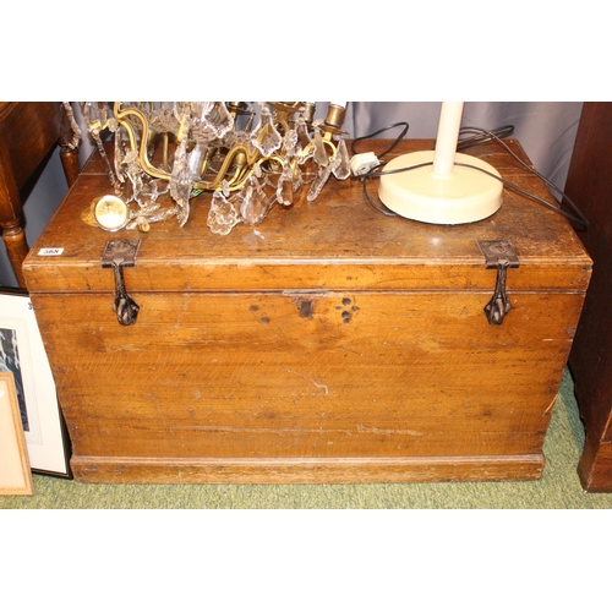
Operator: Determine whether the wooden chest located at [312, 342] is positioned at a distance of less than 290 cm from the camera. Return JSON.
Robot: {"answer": true}
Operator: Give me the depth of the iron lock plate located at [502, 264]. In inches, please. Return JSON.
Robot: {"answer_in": 67.4}
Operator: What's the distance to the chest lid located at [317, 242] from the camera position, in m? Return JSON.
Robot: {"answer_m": 1.766}
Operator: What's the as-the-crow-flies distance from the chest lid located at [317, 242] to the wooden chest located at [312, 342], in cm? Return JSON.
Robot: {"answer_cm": 17.5}
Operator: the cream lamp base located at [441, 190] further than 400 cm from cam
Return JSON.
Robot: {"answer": false}
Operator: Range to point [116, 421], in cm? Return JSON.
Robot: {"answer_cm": 192.2}
